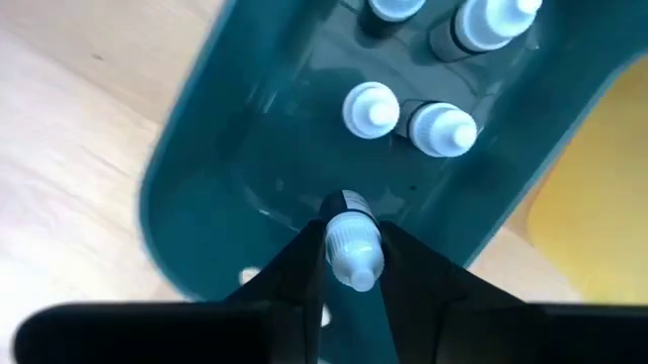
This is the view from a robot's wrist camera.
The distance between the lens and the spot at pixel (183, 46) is 13.1 cm.
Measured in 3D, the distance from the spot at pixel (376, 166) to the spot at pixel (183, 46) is 9.3 cm.
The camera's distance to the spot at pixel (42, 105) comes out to 13.6 cm.
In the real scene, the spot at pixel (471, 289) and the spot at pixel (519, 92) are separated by 9.8 cm, point to point.
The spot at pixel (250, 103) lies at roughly 13.0 cm from the camera.
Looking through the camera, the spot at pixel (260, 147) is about 13.9 cm away.
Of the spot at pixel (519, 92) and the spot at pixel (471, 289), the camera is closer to the spot at pixel (471, 289).
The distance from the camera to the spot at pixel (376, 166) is 14.2 cm.
